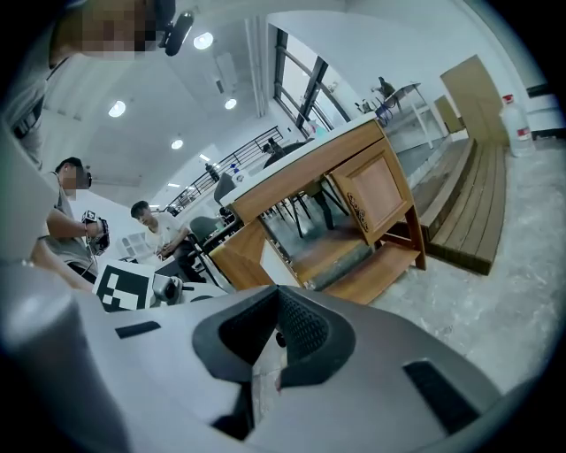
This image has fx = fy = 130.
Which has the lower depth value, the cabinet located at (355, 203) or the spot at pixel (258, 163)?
The cabinet located at (355, 203)
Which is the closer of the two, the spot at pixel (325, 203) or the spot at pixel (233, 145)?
The spot at pixel (325, 203)
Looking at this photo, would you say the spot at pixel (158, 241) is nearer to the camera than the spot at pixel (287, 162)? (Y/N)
N
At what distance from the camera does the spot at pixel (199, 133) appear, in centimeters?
444 centimeters
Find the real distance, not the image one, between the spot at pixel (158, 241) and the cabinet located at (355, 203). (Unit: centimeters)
159 centimeters
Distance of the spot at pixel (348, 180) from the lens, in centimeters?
36 centimeters
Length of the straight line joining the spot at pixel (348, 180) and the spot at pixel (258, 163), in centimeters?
612 centimeters
